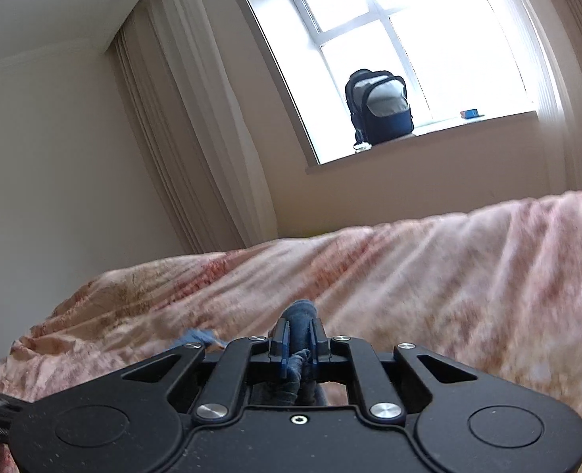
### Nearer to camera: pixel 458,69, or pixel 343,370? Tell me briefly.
Pixel 343,370, by the look of it.

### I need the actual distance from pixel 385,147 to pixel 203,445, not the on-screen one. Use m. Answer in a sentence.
They're about 1.56 m apart.

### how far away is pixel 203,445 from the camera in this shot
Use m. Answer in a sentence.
I'd estimate 0.04 m.

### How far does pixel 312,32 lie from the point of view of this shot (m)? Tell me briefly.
About 1.92 m.

